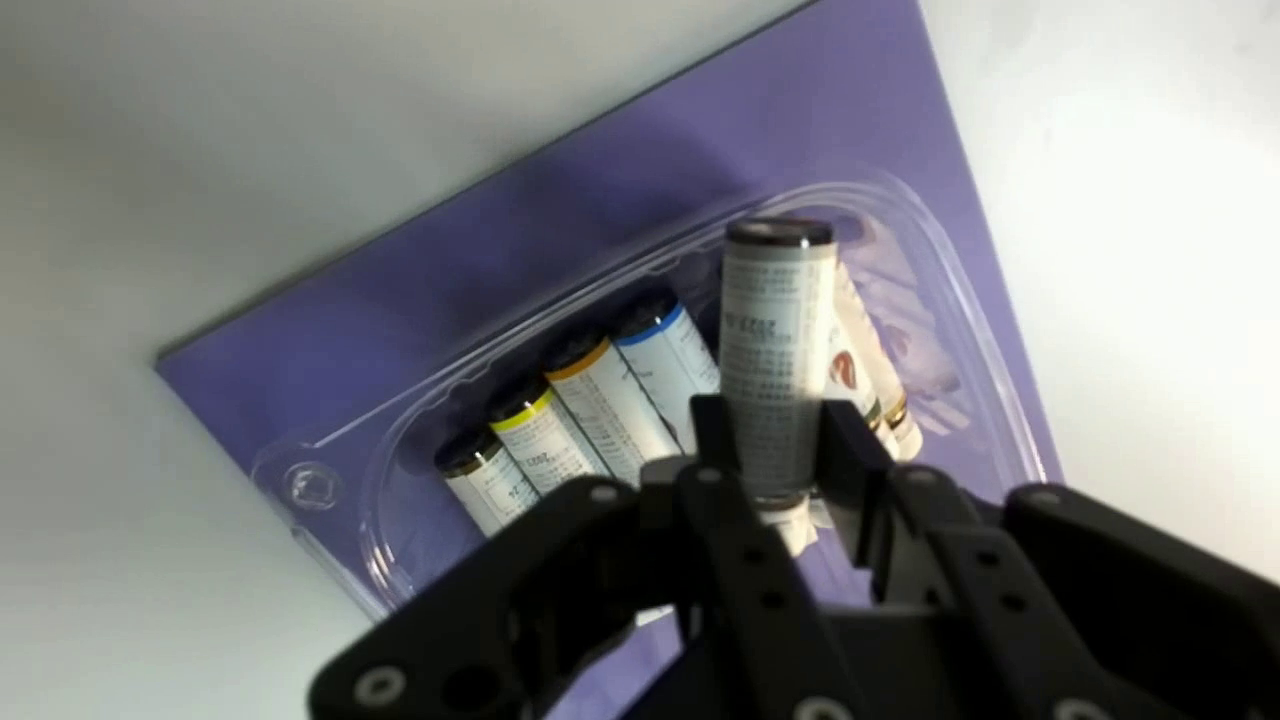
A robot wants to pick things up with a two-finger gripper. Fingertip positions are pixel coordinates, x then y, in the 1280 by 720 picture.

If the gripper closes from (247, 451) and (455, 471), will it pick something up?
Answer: Yes

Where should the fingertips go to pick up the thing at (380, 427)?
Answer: [[255, 446], [447, 473]]

